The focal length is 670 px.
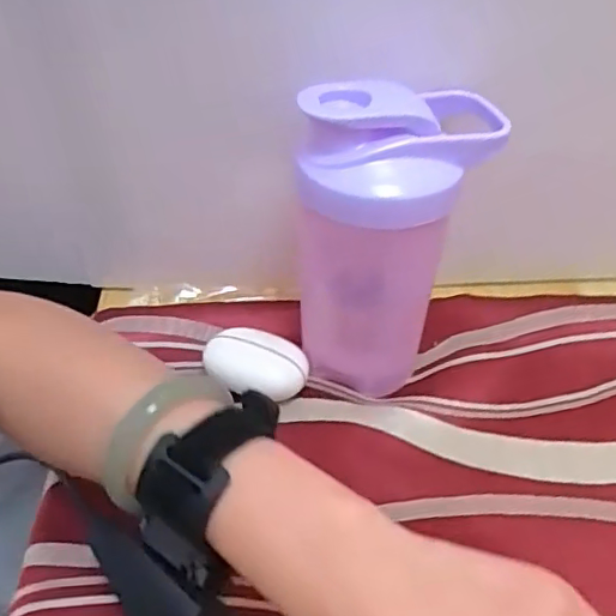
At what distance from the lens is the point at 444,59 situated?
1.257 ft

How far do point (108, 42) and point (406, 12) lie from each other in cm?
22.1

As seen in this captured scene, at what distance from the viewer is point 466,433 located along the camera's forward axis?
39.5cm

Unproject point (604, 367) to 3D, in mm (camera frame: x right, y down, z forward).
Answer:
(185, 36, 434)

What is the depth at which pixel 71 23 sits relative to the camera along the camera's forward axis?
42.6 cm

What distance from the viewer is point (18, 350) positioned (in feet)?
0.96

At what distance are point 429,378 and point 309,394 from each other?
2.94 inches

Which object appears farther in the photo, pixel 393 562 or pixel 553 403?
pixel 553 403

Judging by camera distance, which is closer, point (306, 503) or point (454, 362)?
point (306, 503)

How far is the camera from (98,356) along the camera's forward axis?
0.30 m

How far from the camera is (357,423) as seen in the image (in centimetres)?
39.7

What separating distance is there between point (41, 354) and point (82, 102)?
26.9cm

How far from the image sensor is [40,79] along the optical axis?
49.3cm

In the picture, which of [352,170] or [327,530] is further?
[352,170]

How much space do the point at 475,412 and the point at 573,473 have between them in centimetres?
6.0

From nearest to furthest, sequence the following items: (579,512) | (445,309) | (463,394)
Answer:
1. (579,512)
2. (463,394)
3. (445,309)

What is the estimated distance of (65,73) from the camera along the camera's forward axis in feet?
1.55

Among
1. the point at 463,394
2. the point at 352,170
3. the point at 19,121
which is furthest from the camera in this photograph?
the point at 19,121

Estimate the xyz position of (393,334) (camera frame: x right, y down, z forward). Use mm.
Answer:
(50, 15, 398)

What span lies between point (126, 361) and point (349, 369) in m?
0.16

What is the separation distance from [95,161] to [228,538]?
0.38m

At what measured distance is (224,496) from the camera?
263mm

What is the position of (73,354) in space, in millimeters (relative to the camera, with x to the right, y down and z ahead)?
(-104, 20, 297)
